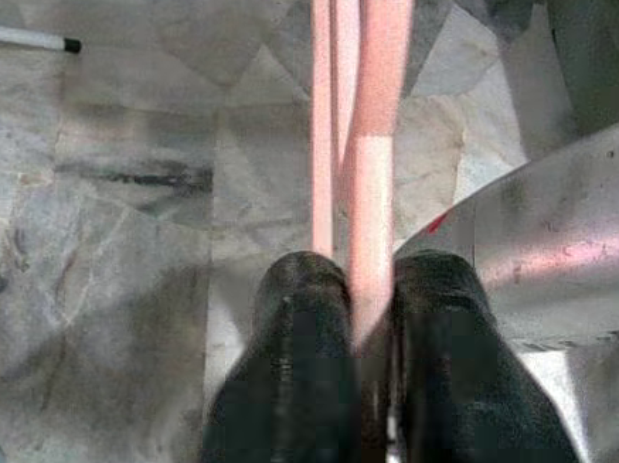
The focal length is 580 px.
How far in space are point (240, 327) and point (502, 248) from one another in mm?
590

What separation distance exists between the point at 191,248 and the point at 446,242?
0.61 meters

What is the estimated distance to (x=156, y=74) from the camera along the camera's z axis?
1032 millimetres

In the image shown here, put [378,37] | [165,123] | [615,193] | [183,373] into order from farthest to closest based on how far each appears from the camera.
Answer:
[165,123] > [183,373] > [615,193] > [378,37]

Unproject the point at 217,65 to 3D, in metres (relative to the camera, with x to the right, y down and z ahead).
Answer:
(-0.169, -0.305, 1.062)

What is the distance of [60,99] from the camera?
0.97m

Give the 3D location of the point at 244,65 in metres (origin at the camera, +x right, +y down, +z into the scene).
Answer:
(-0.120, -0.308, 1.072)

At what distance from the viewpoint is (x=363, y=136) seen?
0.08 metres

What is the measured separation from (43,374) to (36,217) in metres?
0.24

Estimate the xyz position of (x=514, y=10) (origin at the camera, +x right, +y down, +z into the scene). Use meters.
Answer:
(0.456, -0.491, 1.265)

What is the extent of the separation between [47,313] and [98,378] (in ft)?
0.40

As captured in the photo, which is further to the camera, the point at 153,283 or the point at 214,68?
the point at 214,68

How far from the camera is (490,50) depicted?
46.95 inches

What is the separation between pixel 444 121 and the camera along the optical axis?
1.08 meters

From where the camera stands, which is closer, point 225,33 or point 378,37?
point 378,37

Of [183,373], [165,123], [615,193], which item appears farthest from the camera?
[165,123]

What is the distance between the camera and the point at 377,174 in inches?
3.11

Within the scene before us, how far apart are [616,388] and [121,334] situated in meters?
0.73

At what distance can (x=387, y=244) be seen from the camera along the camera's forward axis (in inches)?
3.12

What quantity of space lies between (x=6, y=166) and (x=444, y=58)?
83.1 cm

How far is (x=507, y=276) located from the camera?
264mm

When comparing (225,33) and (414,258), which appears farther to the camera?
(225,33)

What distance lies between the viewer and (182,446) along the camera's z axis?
717 mm
